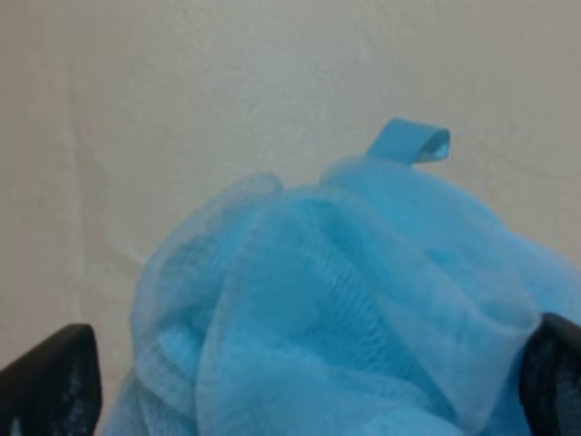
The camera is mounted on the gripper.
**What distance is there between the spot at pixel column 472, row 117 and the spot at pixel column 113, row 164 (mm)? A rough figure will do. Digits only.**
150

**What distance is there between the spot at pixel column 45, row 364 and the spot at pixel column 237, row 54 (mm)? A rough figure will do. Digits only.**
169

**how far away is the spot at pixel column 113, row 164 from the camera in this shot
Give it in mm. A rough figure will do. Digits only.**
209

